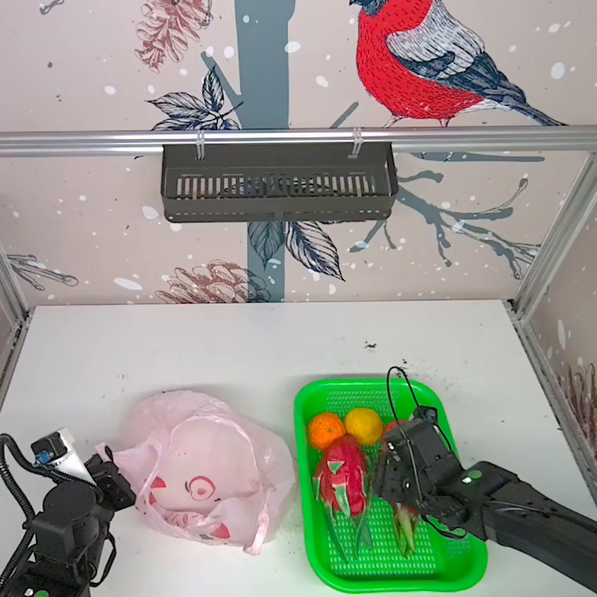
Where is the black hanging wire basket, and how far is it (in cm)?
(354, 179), 97.4 cm
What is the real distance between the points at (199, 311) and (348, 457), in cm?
54.9
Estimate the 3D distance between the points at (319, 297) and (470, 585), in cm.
71.8
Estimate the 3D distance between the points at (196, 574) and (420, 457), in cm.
41.8
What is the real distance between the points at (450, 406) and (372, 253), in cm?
37.8
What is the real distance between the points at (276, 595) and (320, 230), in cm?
73.5
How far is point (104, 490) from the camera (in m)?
0.708
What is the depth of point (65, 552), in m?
0.577
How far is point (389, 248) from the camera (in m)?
1.193
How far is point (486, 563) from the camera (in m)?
0.773
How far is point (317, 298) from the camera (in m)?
1.280
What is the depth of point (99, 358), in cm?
115.2
